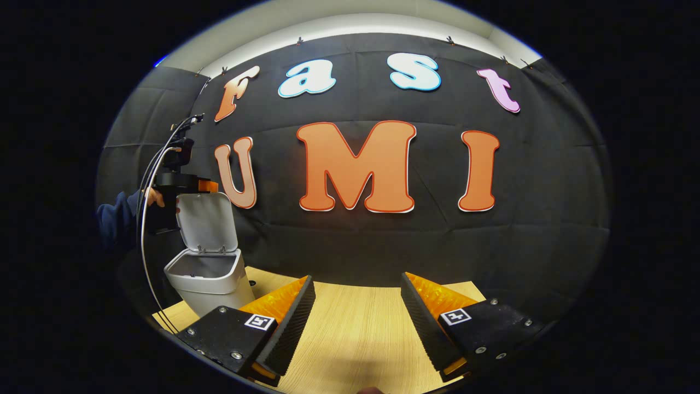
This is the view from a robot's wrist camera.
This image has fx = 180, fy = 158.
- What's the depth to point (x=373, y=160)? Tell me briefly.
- Point (x=373, y=160) has a depth from the camera of 19.0 in.
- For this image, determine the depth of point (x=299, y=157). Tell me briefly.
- The z-distance from the camera to point (x=299, y=157) is 20.8 in.
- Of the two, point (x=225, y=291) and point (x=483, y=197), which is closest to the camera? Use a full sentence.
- Comparing how far point (x=225, y=291) and point (x=483, y=197) are from the camera, the nearer is point (x=225, y=291).
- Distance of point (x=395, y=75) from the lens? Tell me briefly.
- Point (x=395, y=75) lies at roughly 16.7 in from the camera.
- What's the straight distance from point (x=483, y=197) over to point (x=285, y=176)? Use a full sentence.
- The real-world distance between point (x=483, y=197) and point (x=285, y=176) is approximately 26.4 in.
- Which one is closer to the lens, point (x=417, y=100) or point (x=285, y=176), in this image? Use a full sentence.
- Of point (x=417, y=100) and point (x=285, y=176), the lower depth value goes to point (x=417, y=100).
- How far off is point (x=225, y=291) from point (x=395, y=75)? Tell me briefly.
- From point (x=395, y=75) to point (x=225, y=291) it is 33.3 in.
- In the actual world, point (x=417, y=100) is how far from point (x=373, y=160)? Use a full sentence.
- Measured point to point, point (x=417, y=100) and point (x=373, y=160) are 10.7 in apart.
